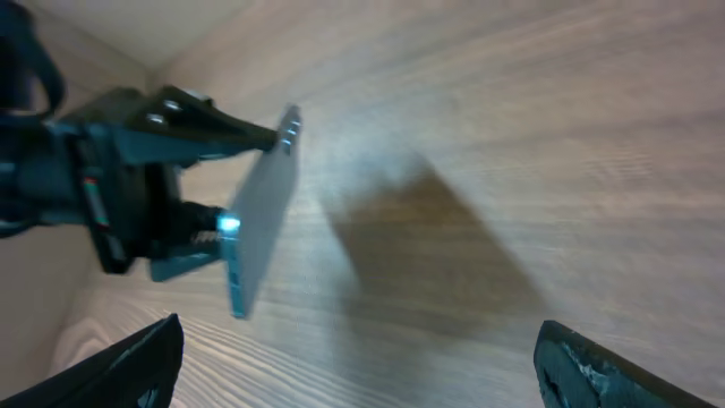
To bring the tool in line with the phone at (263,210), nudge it left.
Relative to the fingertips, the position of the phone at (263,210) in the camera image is higher.
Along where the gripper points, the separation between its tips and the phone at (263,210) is 103 mm.
